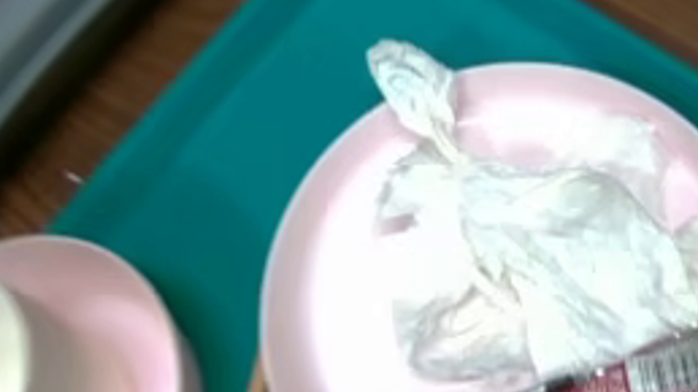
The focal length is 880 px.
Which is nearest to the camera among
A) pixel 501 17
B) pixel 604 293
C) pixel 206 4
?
pixel 604 293

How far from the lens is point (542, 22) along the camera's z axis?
36.0 cm

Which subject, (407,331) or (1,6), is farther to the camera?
(1,6)

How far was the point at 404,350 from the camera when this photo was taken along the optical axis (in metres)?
0.330

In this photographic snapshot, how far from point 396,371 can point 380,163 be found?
8.1 cm

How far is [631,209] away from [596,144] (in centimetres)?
3.1

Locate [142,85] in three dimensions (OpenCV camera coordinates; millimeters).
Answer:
(-89, -49, 408)

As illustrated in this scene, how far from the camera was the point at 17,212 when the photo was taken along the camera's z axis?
403mm

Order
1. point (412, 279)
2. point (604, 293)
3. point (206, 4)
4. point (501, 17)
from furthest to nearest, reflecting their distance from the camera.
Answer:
1. point (206, 4)
2. point (501, 17)
3. point (412, 279)
4. point (604, 293)

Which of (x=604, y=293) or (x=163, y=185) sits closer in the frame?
(x=604, y=293)

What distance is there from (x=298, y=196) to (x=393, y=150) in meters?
0.041

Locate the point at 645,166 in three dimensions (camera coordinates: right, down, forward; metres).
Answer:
(0.113, -0.011, 0.322)

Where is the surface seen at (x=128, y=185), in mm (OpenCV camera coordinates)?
(-89, -4, 385)

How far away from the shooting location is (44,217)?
1.310ft

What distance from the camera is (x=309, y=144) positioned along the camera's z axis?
375 millimetres

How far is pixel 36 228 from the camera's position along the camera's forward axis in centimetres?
39.9

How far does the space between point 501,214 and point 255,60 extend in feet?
0.433

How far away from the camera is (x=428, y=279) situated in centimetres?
33.6

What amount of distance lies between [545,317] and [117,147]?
0.623 ft

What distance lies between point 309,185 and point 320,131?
4.0 centimetres

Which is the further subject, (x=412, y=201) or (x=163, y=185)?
(x=163, y=185)

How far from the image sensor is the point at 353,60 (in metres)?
0.382

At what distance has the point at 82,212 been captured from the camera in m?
0.382
